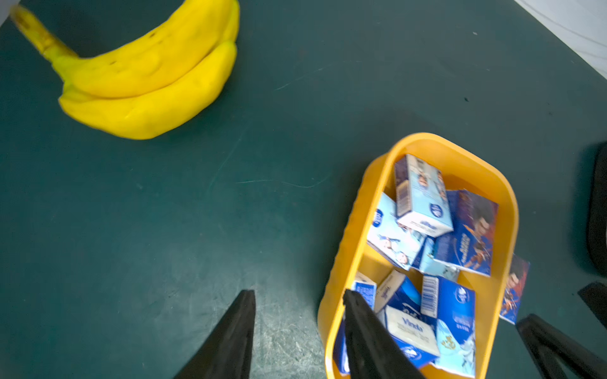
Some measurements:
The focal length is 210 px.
Left of the end effector or right of it, where's the shallow yellow-orange plastic storage box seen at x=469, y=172?
A) right
B) left

A)

